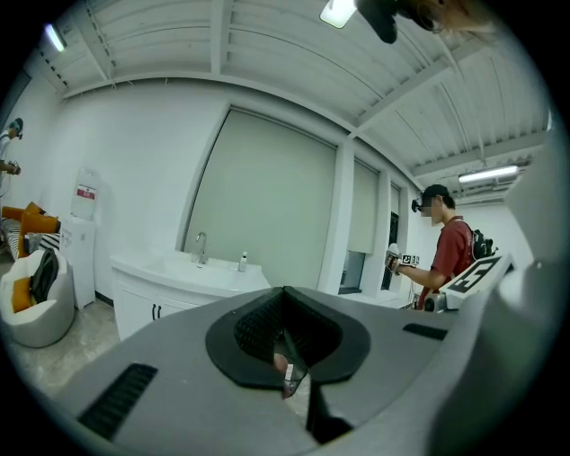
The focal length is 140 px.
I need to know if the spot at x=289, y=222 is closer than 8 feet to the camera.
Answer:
yes
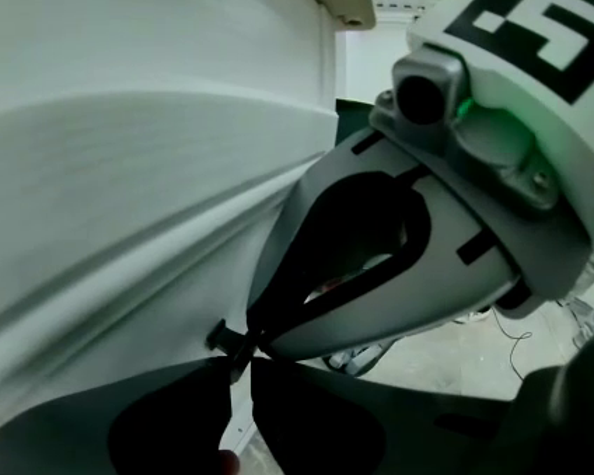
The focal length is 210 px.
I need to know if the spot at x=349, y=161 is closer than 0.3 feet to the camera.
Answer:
no
